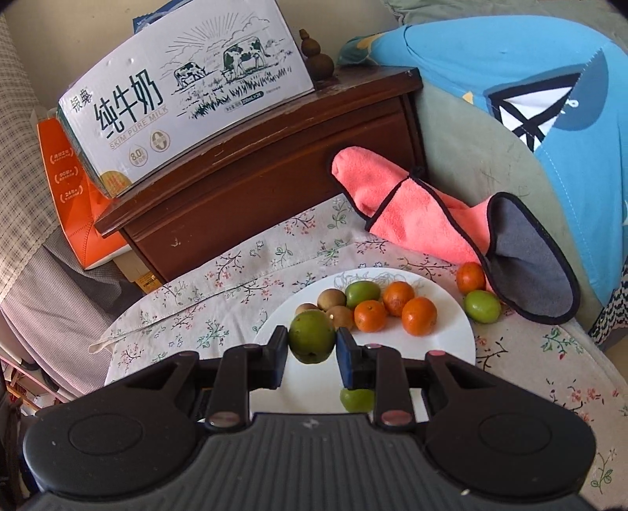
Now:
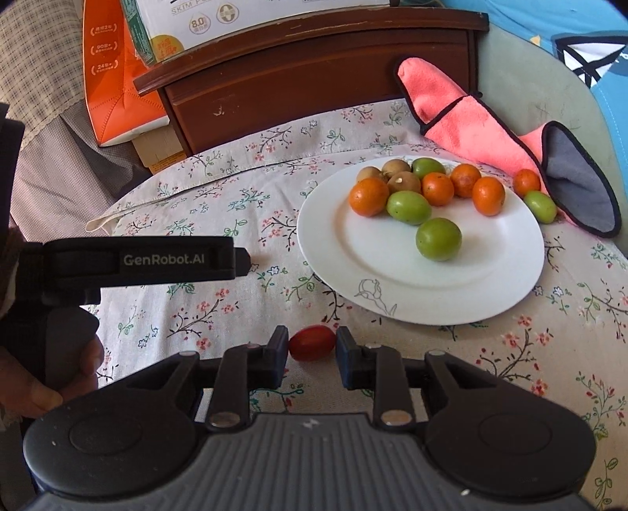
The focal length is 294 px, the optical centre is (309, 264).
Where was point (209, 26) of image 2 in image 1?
[147, 157]
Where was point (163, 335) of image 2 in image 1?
hidden
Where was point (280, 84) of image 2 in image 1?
[223, 208]
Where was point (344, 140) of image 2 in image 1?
[291, 254]
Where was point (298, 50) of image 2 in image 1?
[230, 173]
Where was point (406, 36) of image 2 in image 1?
[333, 126]
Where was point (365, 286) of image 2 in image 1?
hidden
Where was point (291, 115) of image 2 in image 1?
[241, 235]
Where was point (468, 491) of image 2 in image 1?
on the gripper
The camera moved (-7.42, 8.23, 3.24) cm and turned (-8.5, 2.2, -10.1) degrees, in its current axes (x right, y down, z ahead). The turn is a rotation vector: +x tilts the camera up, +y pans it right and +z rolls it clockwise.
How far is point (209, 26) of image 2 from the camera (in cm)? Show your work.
Same point in image 1: (147, 157)
Lens distortion: too large to triangulate
Estimated depth ≈ 28.5 cm
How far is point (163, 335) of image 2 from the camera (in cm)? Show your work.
Same point in image 1: hidden, so can't triangulate
Estimated depth ≈ 20.8 cm
